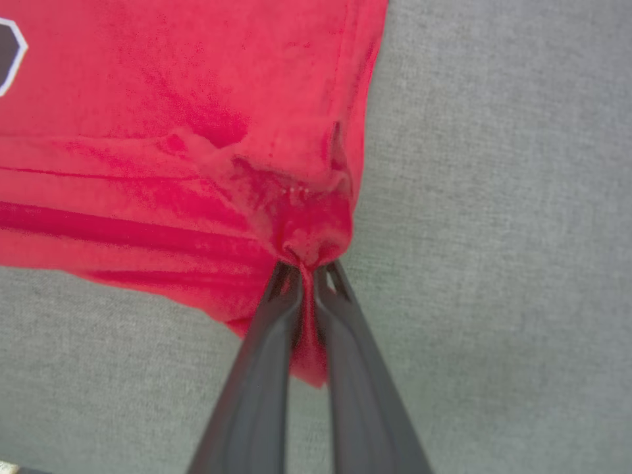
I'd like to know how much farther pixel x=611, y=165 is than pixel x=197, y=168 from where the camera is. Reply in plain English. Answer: Behind pixel x=197, y=168, at a greater camera distance, sits pixel x=611, y=165, by 2.4cm.
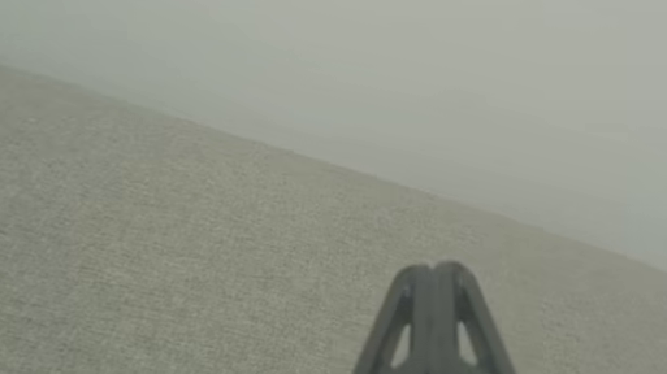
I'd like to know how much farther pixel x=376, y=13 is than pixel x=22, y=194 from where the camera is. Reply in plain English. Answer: Behind pixel x=22, y=194, at a greater camera distance, sits pixel x=376, y=13, by 27.9cm.
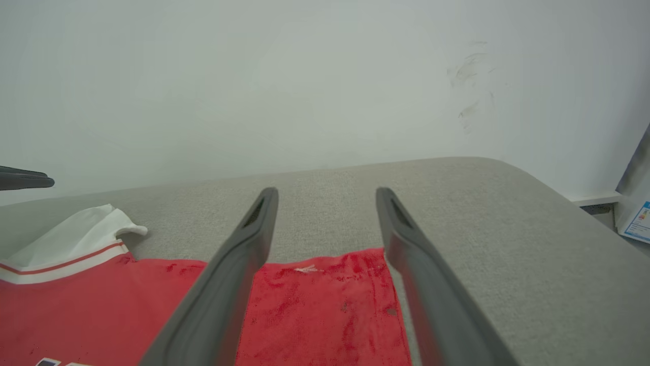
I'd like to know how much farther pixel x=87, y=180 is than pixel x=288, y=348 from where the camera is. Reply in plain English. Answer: Behind pixel x=288, y=348, at a greater camera distance, sits pixel x=87, y=180, by 47.4cm.
